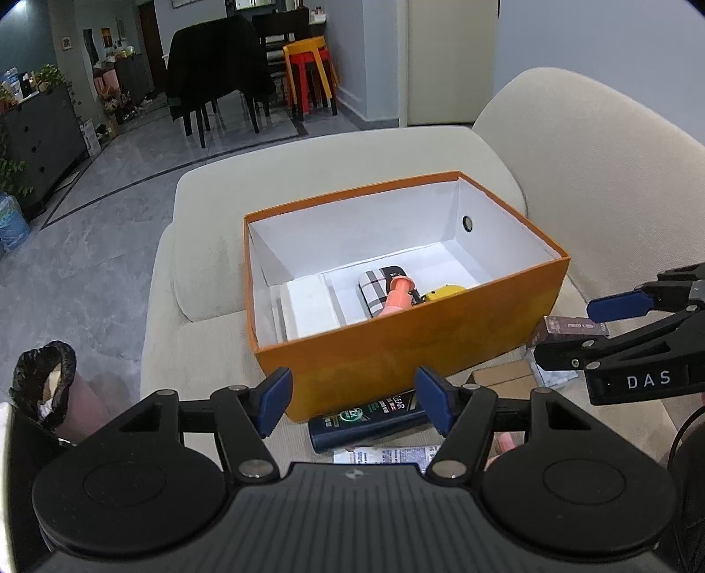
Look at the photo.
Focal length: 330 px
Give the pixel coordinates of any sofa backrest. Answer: x=595, y=146
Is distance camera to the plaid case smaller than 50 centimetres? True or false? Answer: True
